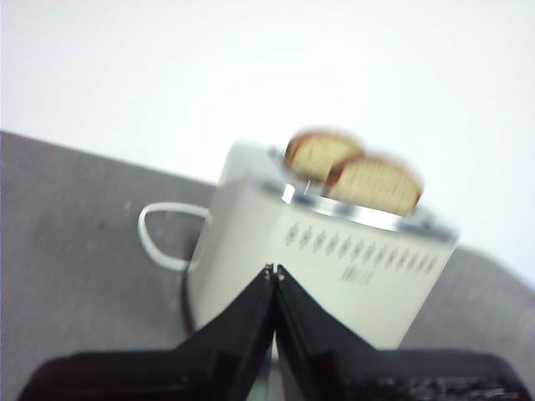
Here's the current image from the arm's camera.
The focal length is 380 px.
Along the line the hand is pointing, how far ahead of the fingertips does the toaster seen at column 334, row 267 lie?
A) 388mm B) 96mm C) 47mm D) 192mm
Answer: D
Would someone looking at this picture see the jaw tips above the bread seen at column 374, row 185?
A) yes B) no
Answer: B
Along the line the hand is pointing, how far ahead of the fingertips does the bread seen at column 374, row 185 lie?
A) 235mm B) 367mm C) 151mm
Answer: A
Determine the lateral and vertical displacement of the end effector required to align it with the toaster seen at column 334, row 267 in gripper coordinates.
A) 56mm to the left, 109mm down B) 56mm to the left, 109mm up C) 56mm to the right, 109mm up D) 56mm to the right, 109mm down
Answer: D
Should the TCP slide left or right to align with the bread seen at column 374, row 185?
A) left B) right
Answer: B
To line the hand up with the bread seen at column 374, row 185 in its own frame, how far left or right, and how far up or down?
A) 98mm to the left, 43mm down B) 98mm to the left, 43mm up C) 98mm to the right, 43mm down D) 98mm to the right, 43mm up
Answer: C
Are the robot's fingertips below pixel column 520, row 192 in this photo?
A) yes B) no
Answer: A
